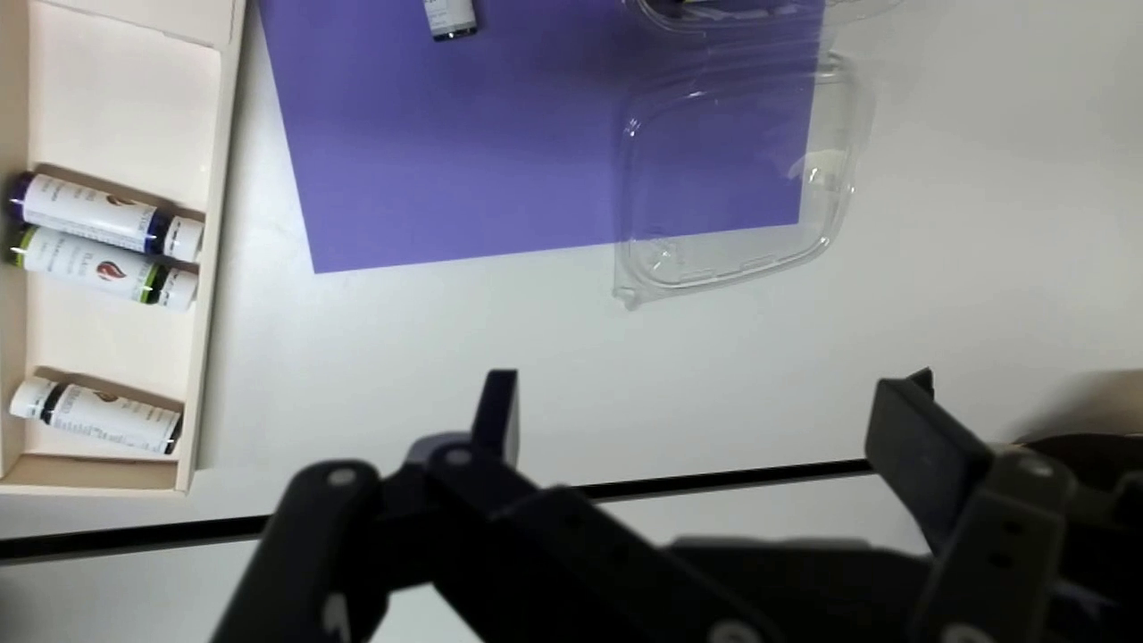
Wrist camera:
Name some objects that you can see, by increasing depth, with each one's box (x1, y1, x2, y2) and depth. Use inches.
small white labeled bottle: [4, 171, 204, 263]; 12.1 in
white wooden tray: [0, 0, 246, 495]; 12.5 in
small white labeled bottle: [6, 224, 197, 311]; 12.9 in
small white labeled bottle: [10, 377, 181, 455]; 13.8 in
purple paper sheet: [262, 0, 813, 272]; 14.5 in
clear plastic container: [613, 0, 897, 309]; 17.1 in

